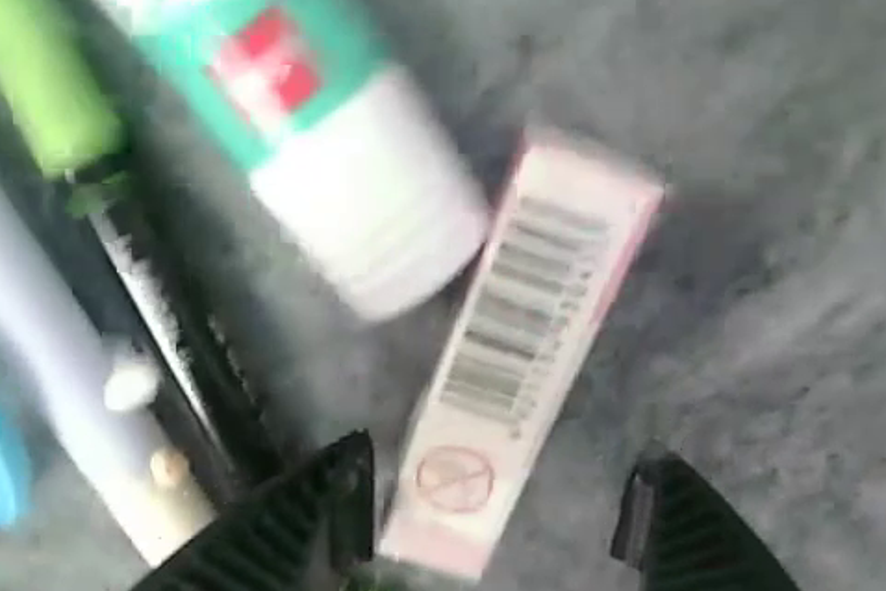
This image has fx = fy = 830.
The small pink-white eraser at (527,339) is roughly 0.016 meters across.
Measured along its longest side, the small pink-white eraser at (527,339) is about 0.061 meters.
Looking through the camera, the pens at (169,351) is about 0.110 meters away.
